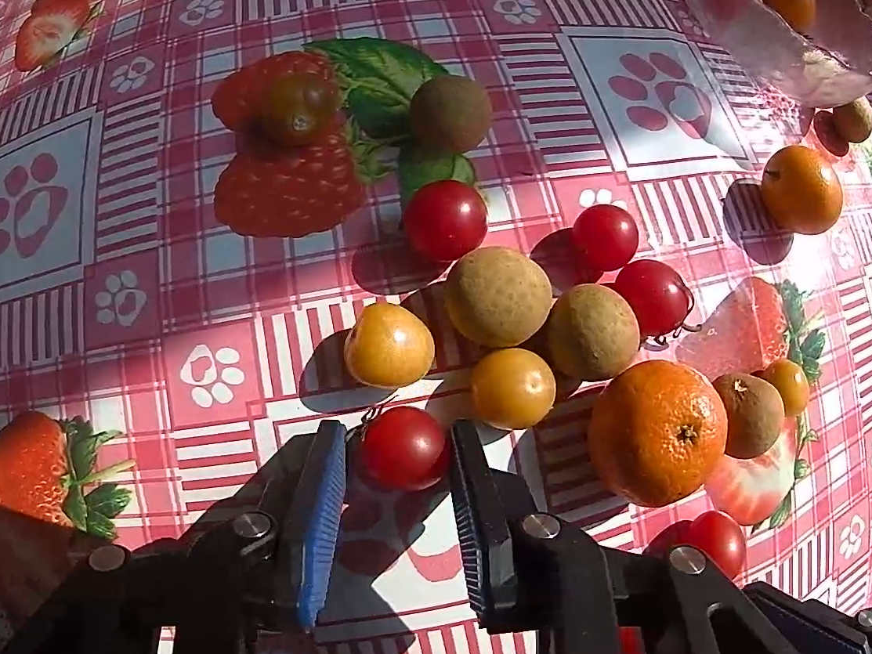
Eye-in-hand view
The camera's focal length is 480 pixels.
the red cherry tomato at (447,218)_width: 22 millimetres
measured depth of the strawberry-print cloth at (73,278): 138 millimetres
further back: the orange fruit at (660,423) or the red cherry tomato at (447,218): The red cherry tomato
